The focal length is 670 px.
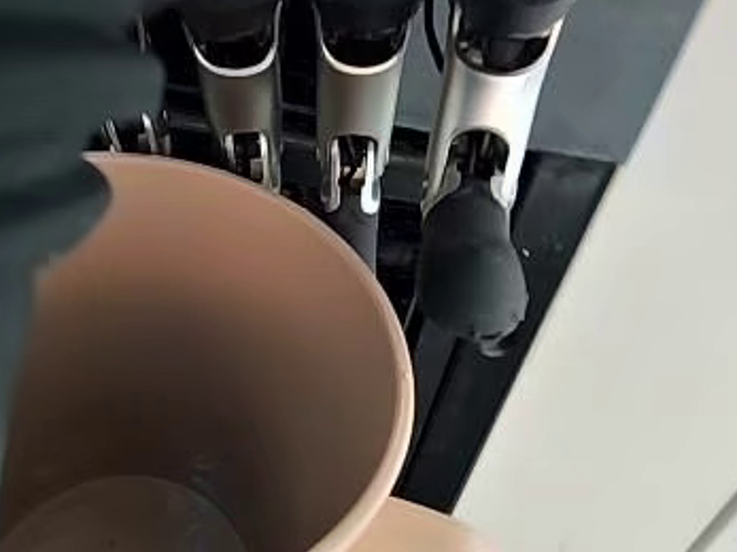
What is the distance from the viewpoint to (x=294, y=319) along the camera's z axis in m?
0.13

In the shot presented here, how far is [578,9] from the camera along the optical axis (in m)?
0.14

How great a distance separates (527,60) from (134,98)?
69mm

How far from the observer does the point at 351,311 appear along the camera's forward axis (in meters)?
0.12

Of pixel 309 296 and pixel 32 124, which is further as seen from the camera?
pixel 309 296

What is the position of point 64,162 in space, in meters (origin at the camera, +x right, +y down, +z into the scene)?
(-0.026, -0.010, 0.055)

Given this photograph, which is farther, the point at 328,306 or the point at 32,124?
the point at 328,306

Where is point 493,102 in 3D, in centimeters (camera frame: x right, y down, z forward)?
(2.0, -2.9, 11.5)

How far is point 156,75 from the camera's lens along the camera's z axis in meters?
0.06

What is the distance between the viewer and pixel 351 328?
4.67 inches

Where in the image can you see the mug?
(200,438)

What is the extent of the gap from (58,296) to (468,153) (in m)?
0.08

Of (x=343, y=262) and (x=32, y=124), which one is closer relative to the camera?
(x=32, y=124)

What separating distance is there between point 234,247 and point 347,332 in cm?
2.8

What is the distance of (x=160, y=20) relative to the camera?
137 mm

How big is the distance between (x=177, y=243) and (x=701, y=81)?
11.5 centimetres

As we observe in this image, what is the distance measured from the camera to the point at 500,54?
10.7 centimetres

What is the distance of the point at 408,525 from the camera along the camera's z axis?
0.11m
